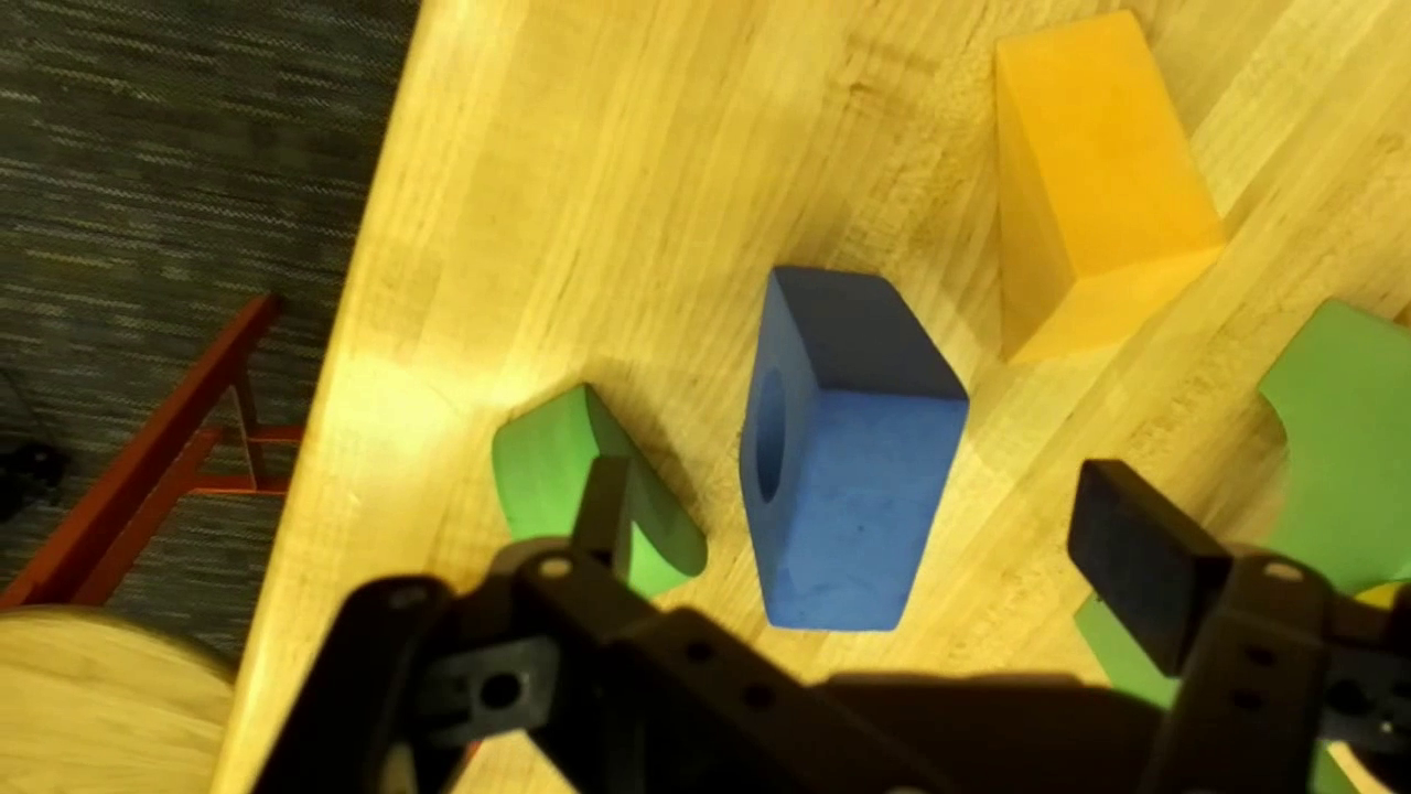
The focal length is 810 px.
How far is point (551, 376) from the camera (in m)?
0.263
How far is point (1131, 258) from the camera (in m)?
0.198
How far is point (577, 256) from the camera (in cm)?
24.4
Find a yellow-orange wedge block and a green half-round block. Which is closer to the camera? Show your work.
Yellow-orange wedge block: at (1102, 165), depth ~ 20.4 cm
Green half-round block: at (547, 462), depth ~ 24.8 cm
Compare the depths: 20.4 < 24.8
Closer to the camera: yellow-orange wedge block
